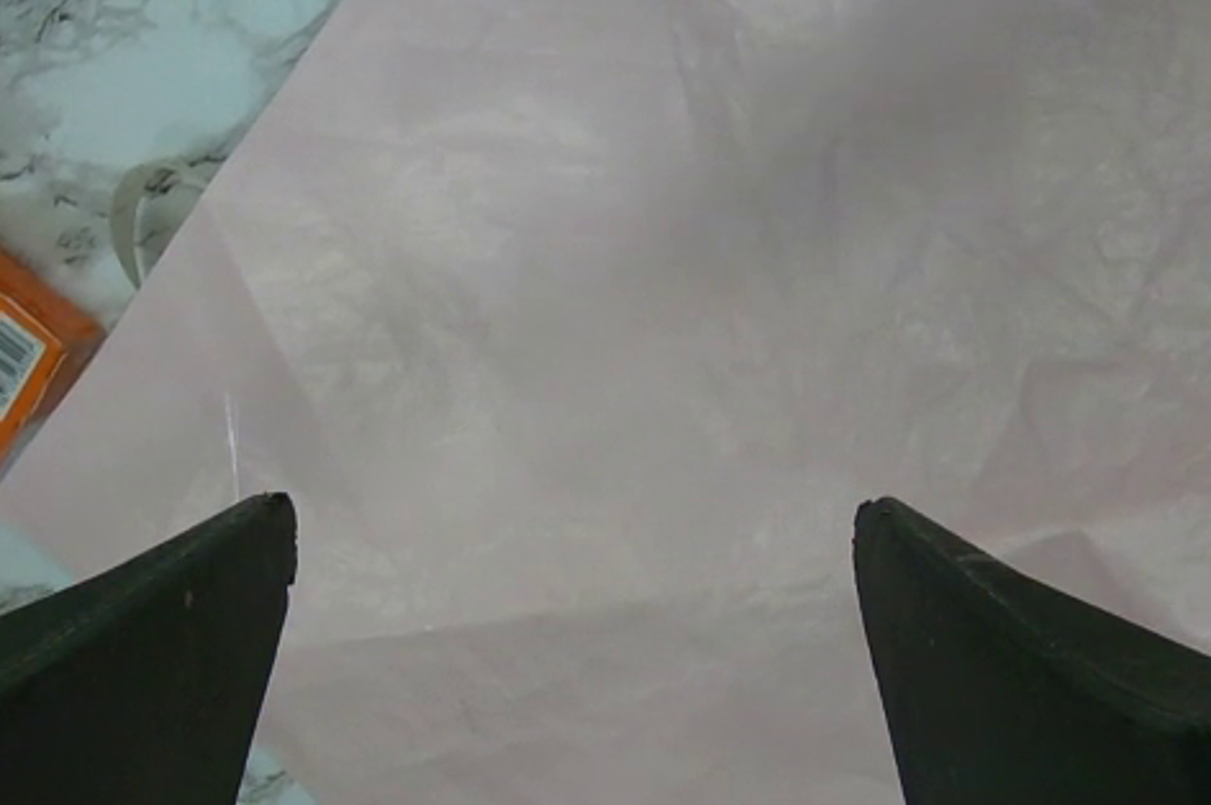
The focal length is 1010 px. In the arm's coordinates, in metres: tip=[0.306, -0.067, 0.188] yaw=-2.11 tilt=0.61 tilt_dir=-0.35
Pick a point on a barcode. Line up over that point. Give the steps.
Barcode: pixel (6, 362)
Spot straight below the gripper: (665, 302)
Gap right in the picture ≈ -0.213 m
Gap up in the picture ≈ -0.022 m
Picture right, in the arm's axes = (cos(yaw), sin(yaw)) = (cos(-2.11), sin(-2.11)) = (-0.513, -0.858)
Picture up, in the arm's axes = (-sin(yaw), cos(yaw)) = (0.858, -0.513)
Move = gap right × picture right + gap up × picture up = -0.213 × (-0.513, -0.858) + (-0.022) × (0.858, -0.513) = (0.090, 0.194) m
Target = tip + move = (0.306, -0.067) + (0.090, 0.194) = (0.396, 0.127) m
Distance to move = √(0.090² + 0.194²) = 0.214 m
Lined up before moving (within 0.02 m)? 0.214 ≥ 0.02, so no
